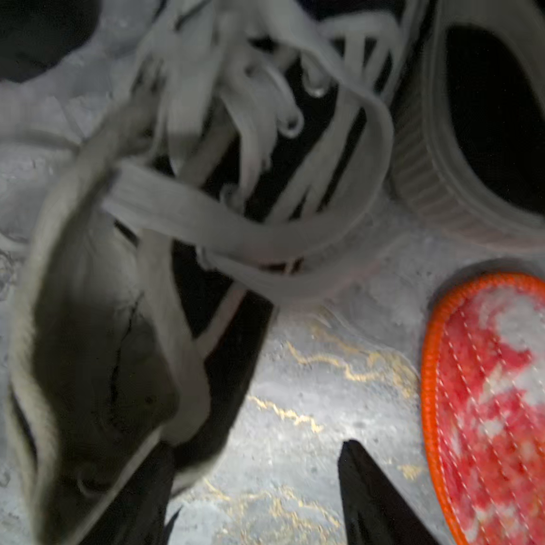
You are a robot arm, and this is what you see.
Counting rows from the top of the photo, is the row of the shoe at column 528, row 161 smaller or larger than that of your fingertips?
smaller

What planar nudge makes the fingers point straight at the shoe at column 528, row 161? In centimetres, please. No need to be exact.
6 cm to the right, 8 cm up

